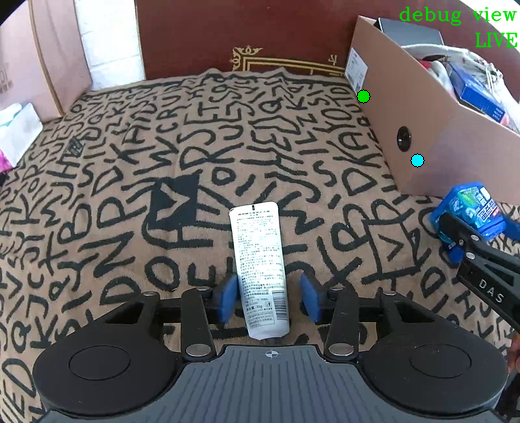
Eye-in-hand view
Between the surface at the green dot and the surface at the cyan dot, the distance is 0.155m.
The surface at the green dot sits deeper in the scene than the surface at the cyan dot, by 0.100m.
